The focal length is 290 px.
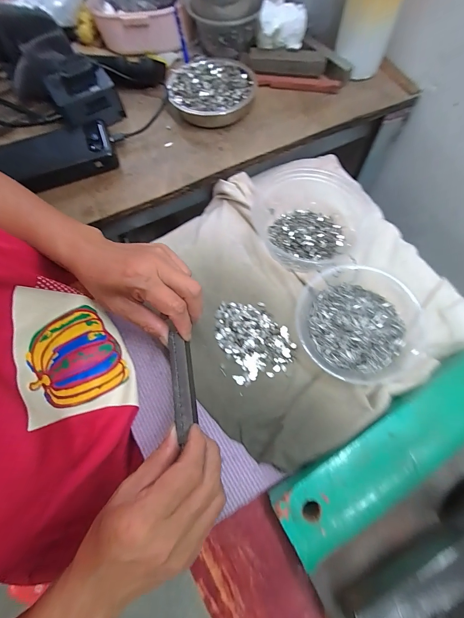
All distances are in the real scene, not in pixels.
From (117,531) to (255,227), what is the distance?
325 mm

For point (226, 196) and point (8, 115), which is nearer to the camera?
point (226, 196)

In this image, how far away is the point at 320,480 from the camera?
0.228 meters

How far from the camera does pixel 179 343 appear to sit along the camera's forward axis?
0.877 feet

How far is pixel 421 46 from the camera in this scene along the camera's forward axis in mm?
372

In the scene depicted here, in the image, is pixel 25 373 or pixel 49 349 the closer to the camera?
pixel 25 373

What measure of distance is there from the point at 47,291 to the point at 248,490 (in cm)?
25.3

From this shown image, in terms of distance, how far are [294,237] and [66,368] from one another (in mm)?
283

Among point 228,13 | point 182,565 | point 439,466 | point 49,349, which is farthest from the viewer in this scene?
point 228,13

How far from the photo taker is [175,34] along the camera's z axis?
0.439 m

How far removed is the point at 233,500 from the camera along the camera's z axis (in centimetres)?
26.6

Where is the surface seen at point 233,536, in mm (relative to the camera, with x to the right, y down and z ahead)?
(3, 209, 265)

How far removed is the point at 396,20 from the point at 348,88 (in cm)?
8.7

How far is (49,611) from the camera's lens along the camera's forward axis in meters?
0.197

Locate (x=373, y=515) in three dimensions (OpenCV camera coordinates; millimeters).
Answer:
(108, 156, 209)

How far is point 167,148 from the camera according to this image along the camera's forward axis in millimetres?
403

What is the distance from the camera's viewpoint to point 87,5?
47.4 cm

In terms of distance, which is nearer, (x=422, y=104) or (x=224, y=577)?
(x=224, y=577)

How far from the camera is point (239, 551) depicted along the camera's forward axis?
0.260 metres

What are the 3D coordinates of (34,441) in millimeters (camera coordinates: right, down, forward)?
(-143, 97, 220)

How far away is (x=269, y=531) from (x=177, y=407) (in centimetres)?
14.7

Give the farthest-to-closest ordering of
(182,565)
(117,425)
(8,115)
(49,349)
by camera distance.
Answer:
(8,115) > (117,425) > (49,349) > (182,565)

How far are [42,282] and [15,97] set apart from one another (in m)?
0.366
